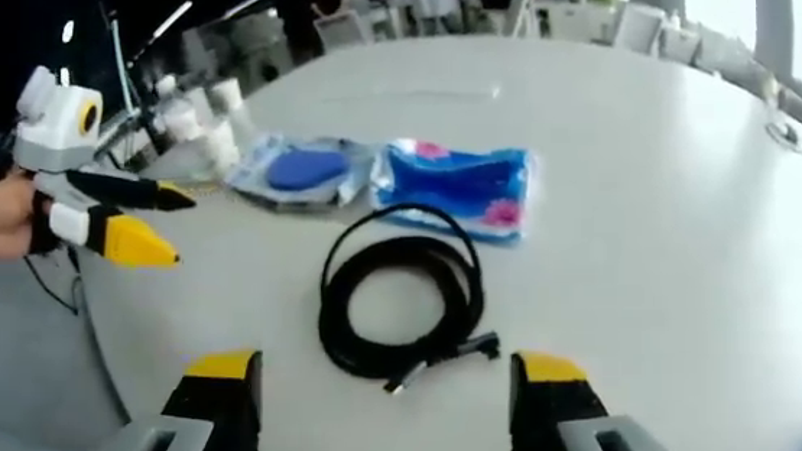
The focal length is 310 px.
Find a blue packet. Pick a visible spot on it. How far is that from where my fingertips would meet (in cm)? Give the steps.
Where the fingertips would meet: pixel (406, 346), depth ≈ 12.8 cm
Blue packet: pixel (477, 187), depth ≈ 24.6 cm
Ahead = object depth - fingertip depth = 24.6 - 12.8 = 11.8 cm
Right of the fingertips ≈ 6.9 cm
Down from the fingertips ≈ -8.4 cm
Distance = √(ahead² + right² + down²) = √(11.8² + 6.9² + (-8.4)²) = 16.0 cm
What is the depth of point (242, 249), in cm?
27.6
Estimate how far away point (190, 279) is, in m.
0.260
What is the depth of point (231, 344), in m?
0.195
